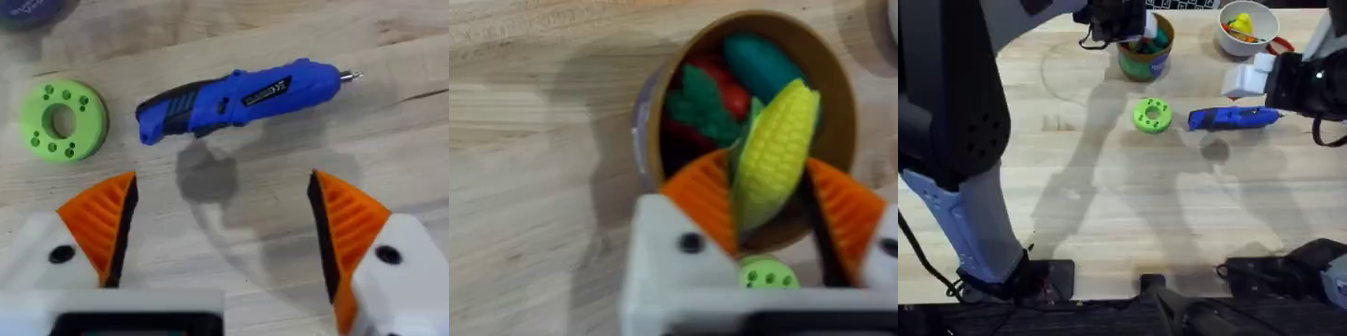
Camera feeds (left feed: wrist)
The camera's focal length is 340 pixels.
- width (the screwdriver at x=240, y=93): 4.6 centimeters
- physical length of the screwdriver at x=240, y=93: 19.7 centimeters
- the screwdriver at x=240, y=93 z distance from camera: 29.7 centimeters
